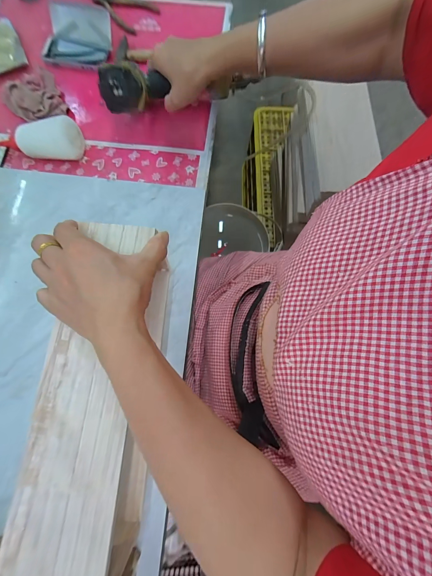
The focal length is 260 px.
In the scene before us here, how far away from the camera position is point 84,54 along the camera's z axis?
53.5 centimetres

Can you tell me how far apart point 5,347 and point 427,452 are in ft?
1.525

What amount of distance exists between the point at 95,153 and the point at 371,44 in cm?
43.9

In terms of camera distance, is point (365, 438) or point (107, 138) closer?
point (365, 438)

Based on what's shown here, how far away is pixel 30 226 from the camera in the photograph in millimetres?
413

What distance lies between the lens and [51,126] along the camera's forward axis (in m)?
0.437

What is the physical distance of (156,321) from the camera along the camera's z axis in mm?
380

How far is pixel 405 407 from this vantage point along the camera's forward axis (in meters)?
0.124

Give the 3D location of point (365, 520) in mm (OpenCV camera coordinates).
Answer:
(75, 117, 129)

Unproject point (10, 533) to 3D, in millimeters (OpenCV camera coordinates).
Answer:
(-170, 204, 209)

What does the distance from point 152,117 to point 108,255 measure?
1.261ft

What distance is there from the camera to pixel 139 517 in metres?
0.315

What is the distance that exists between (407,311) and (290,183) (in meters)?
0.625

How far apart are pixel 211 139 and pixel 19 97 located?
0.369 meters

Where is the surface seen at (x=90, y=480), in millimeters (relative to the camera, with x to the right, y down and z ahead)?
(-108, 166, 219)

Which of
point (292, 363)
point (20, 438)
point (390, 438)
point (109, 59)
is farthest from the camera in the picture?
point (109, 59)

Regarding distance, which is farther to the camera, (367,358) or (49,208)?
(49,208)

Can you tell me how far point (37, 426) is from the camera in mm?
230

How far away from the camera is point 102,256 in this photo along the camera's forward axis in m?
0.227

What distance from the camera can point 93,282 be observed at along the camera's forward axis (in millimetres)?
210

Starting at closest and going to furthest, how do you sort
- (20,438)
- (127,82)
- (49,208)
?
(20,438), (127,82), (49,208)

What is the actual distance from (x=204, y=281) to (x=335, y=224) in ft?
1.106
